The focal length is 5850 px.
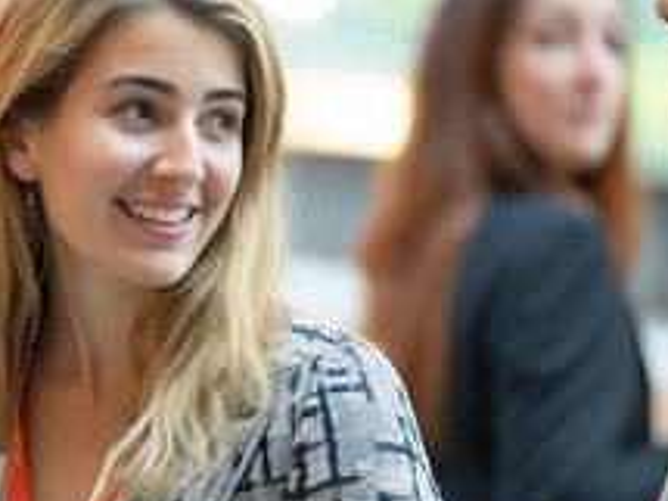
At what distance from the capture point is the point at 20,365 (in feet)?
19.3

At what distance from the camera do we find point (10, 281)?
5931 millimetres

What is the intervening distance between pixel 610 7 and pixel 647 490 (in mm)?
1232

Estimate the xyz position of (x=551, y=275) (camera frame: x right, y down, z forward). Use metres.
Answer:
(0.31, 0.04, 8.44)

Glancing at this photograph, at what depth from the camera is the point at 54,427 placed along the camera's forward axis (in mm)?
5812

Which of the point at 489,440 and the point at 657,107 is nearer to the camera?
the point at 489,440

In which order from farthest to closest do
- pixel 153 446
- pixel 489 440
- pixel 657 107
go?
pixel 657 107
pixel 489 440
pixel 153 446

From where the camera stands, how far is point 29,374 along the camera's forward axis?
19.4ft

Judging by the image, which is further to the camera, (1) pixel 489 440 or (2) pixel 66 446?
(1) pixel 489 440

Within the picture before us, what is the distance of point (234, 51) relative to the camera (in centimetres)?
580

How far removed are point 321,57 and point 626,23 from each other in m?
8.51

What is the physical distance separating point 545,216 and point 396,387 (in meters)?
3.07

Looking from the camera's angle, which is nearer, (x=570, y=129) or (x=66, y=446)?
(x=66, y=446)

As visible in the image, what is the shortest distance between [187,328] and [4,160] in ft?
1.32

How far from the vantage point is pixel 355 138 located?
705 inches

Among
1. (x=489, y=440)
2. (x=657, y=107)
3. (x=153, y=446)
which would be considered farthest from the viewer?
(x=657, y=107)

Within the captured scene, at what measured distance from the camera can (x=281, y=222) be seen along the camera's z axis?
588 cm

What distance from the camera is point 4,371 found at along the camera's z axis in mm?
5851

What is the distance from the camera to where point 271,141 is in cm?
585

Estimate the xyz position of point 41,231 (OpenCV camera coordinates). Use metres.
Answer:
(-0.30, -0.02, 6.00)

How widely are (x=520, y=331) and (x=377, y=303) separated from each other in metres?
0.56

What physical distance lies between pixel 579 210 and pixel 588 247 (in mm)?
196

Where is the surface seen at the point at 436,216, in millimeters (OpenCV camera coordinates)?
(154, -52, 8828)
